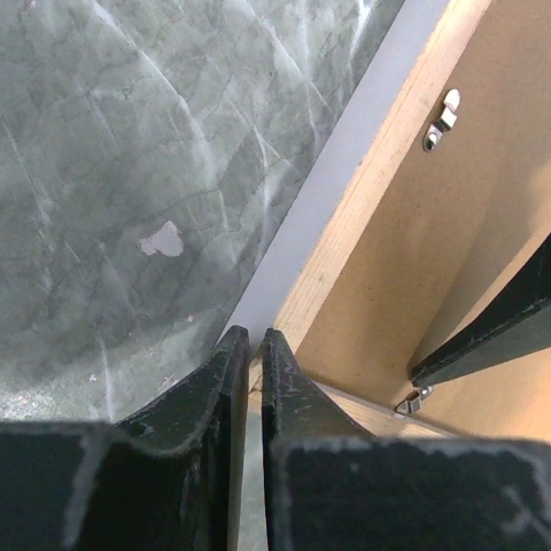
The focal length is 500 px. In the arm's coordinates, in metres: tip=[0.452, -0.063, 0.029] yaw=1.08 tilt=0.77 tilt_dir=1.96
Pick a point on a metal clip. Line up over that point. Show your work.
Metal clip: at (442, 125)
Going straight down, the gripper lands at: (233, 318)
Offset right in the picture ≈ 0.077 m
Offset up in the picture ≈ 0.060 m
Picture right, in the arm's axes = (cos(yaw), sin(yaw)) = (cos(1.08), sin(1.08)) = (0.471, 0.882)
Picture up, in the arm's axes = (-sin(yaw), cos(yaw)) = (-0.882, 0.471)
Move = offset right × picture right + offset up × picture up = 0.077 × (0.471, 0.882) + 0.060 × (-0.882, 0.471) = (-0.017, 0.096) m
Target = tip + move = (0.452, -0.063) + (-0.017, 0.096) = (0.435, 0.033) m
Distance to move = √((-0.017)² + 0.096²) = 0.097 m
Already lined up (within 0.02 m)? 0.097 ≥ 0.02, so no
